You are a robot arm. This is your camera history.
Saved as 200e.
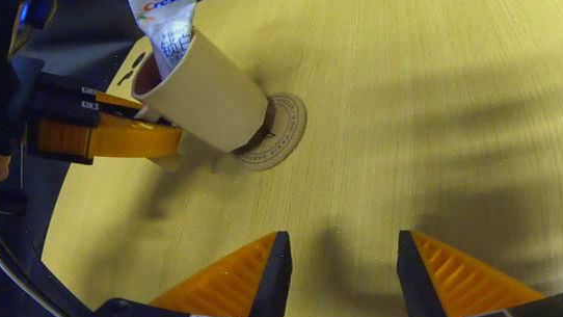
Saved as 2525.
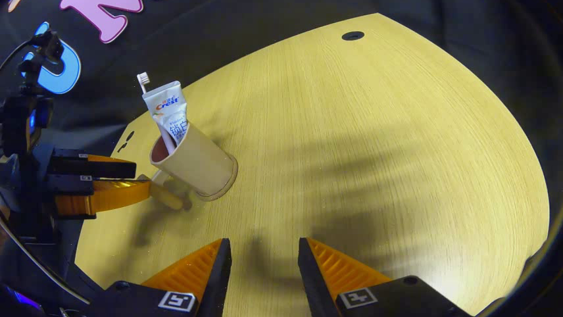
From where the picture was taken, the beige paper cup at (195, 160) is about 10.1in away.
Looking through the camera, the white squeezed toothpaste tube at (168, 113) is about 9.2in away.
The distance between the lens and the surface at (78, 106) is 20.1in.
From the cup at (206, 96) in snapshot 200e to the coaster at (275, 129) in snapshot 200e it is 3.4in.
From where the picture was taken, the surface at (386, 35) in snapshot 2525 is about 13.3in away.
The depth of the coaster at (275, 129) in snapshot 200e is 12.8in.
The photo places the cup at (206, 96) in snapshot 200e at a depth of 10.5in.
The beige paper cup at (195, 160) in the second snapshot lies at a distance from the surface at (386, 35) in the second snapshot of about 17.9in.
